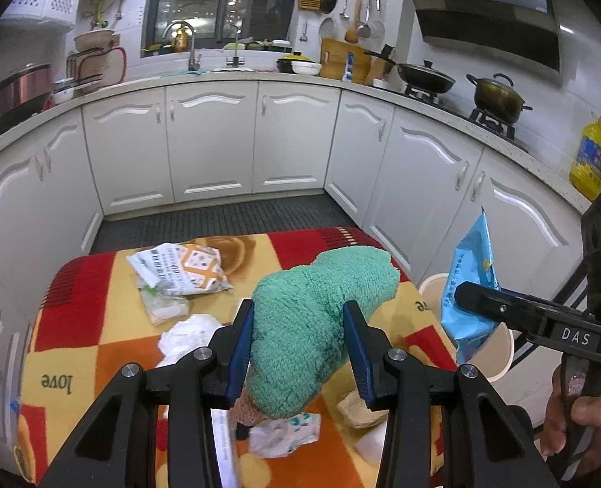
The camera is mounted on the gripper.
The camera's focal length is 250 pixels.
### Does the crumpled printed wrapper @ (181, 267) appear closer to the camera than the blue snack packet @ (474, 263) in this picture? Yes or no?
no

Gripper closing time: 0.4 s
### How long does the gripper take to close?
0.4 s

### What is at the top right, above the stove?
It is a dark range hood.

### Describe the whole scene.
A kitchen with white cabinets curves around a colourful checked cloth strewn with wrappers and a fluffy green cloth. Black gripper jaws reach in from the bottom, while another gripper, held by a hand on the right, holds a blue packet. Pots, pans and utensils sit along the counter and wall.

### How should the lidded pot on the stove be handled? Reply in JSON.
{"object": "lidded pot", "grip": "hold both side handles", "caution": "keep it level and treat it as hot"}

